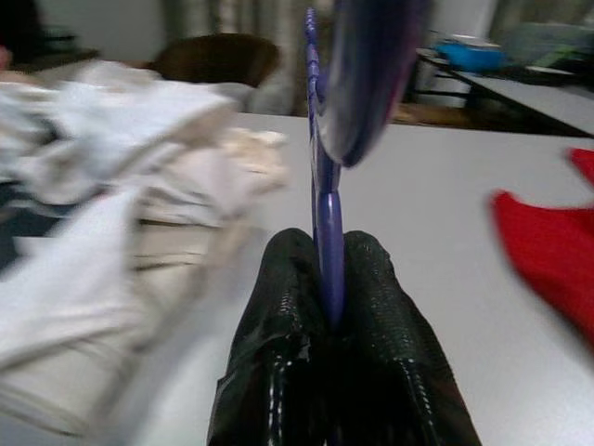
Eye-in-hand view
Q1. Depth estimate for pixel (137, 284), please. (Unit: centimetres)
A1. approximately 22.4 centimetres

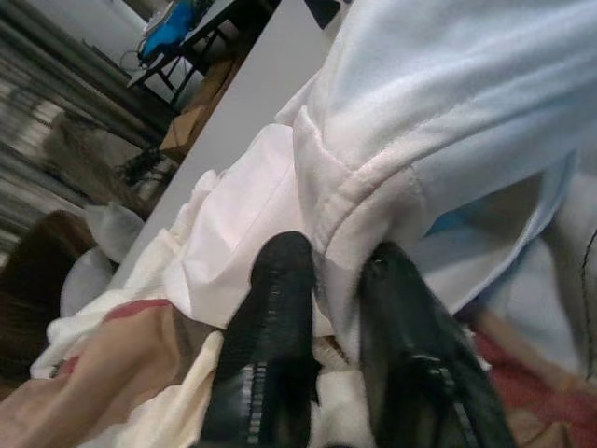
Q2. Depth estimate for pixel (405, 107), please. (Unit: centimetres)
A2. approximately 7.6 centimetres

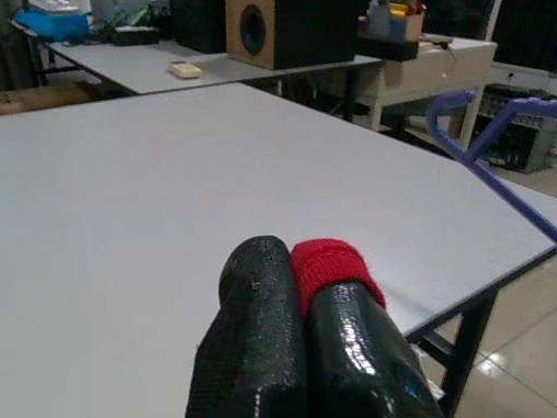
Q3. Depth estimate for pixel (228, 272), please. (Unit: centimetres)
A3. approximately 8.0 centimetres

